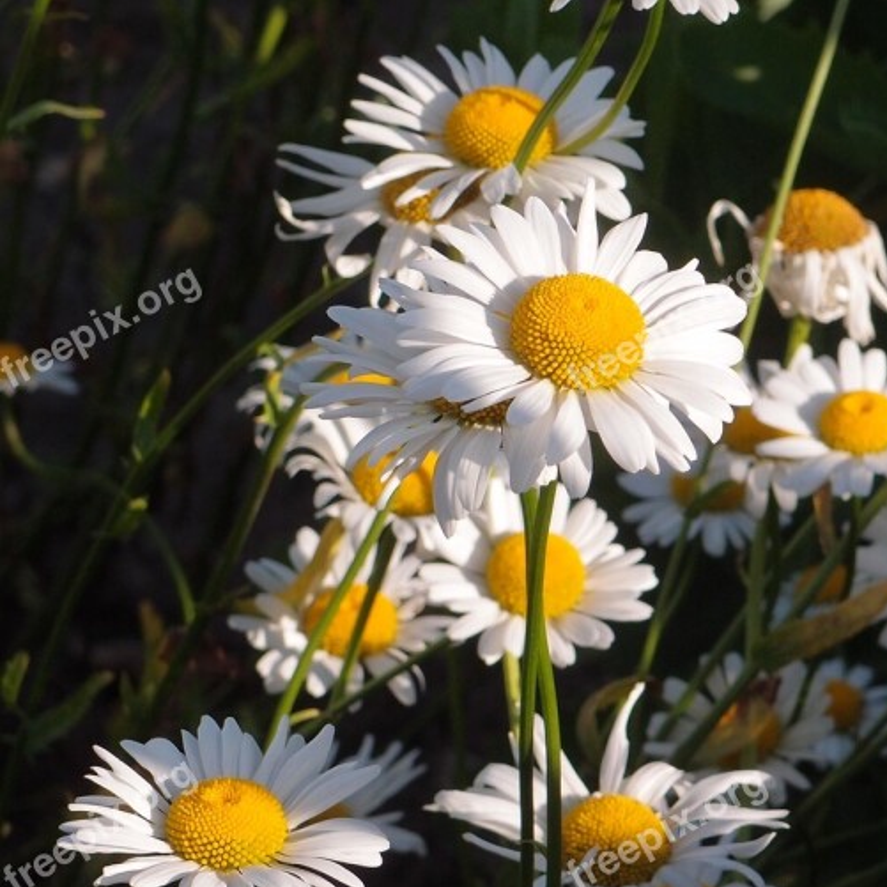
- Estimate depth: the yellow disc floret at pixel 579,331.
- 40 cm
- Of the spot at pixel 480,354 and the spot at pixel 282,609, which is a longer way from the camera?
- The spot at pixel 282,609
- What's the camera depth reading for the spot at pixel 877,471?
- 52 cm
